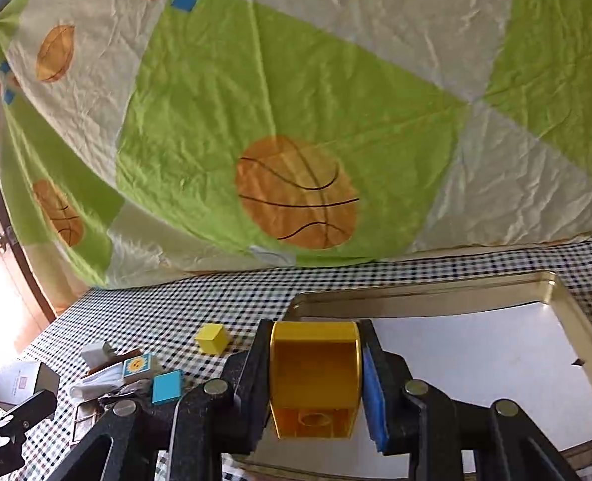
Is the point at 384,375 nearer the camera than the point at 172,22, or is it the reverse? point at 384,375
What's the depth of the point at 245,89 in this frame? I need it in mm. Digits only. 340
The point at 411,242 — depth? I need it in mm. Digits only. 383
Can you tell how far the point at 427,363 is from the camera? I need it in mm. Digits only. 244
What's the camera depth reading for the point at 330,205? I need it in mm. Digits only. 381
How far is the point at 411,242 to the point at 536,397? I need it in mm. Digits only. 254
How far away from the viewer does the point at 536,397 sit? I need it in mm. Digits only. 164
